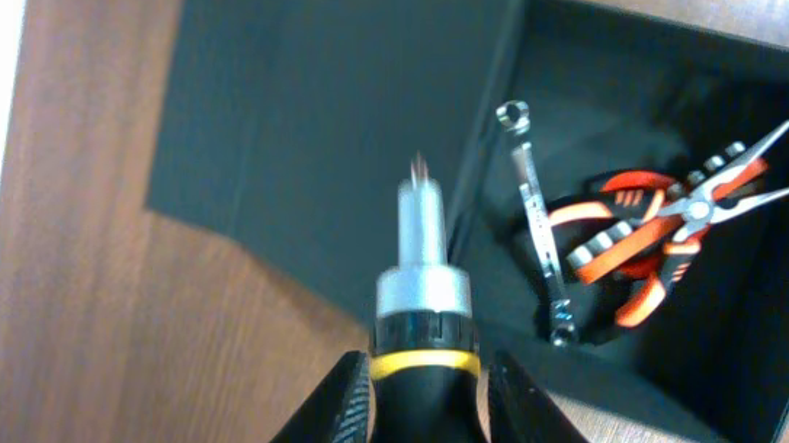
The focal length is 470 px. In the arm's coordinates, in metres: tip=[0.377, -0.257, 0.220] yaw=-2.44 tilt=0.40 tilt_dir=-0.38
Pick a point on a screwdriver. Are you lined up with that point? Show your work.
Screwdriver: pixel (429, 437)
Spot straight below the gripper: (427, 375)
Error right in the image ≈ 0.003 m
Error up in the image ≈ -0.004 m
Image right, in the arm's axes = (cos(yaw), sin(yaw)) = (cos(-2.44), sin(-2.44)) = (-0.764, -0.645)
Image up, in the arm's axes = (-sin(yaw), cos(yaw)) = (0.645, -0.764)
Move = error right × image right + error up × image up = 0.003 × (-0.764, -0.645) + (-0.004) × (0.645, -0.764) = (-0.005, 0.001) m
Target = tip + move = (0.377, -0.257) + (-0.005, 0.001) = (0.372, -0.256) m
Distance to move = √((-0.005)² + 0.001²) = 0.005 m
Lined up (within 0.02 m)? 0.005 < 0.02, so yes
